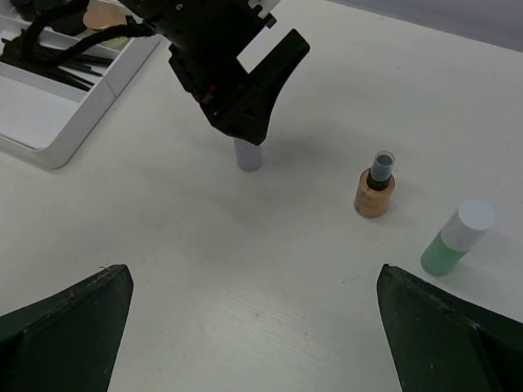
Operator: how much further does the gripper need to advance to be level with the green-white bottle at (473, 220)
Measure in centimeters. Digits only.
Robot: 13.7
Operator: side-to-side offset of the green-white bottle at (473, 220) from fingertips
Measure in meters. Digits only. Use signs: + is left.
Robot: -0.180
